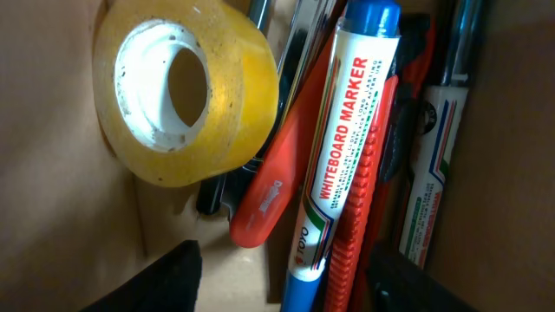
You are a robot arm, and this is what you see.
**In this picture, the yellow tape roll at pixel [186, 78] is left of the gripper or right?**
left

**Compute the distance from the fingertips to the blue-capped marker at pixel [365, 40]. (in centimetres) Write numbers in words.**
seven centimetres

**In the direction the gripper is pointing, how far off is the yellow tape roll at pixel [186, 78]? (in centimetres) Write numbers in words.**
three centimetres

